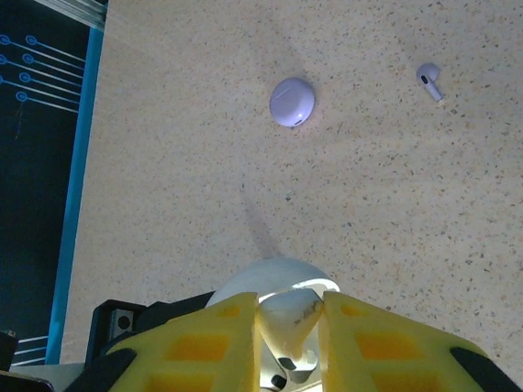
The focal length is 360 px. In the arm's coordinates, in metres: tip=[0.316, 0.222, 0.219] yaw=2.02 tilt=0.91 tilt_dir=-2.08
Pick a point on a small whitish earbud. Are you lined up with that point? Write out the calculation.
Small whitish earbud: pixel (427, 73)
Spot straight below the gripper: (290, 311)
Error right in the image ~ -0.004 m
Error up in the image ~ 0.160 m
Image right, in the arm's axes = (cos(yaw), sin(yaw)) = (cos(2.02), sin(2.02)) = (-0.434, 0.901)
Image up, in the arm's axes = (-sin(yaw), cos(yaw)) = (-0.901, -0.434)
Move = error right * image right + error up * image up = -0.004 * (-0.434, 0.901) + 0.160 * (-0.901, -0.434) = (-0.142, -0.073) m
Target = tip + move = (0.316, 0.222) + (-0.142, -0.073) = (0.174, 0.149) m
Distance to move = sqrt((-0.142)**2 + (-0.073)**2) = 0.160 m
Lined up (within 0.02 m)? 0.160 >= 0.02, so no
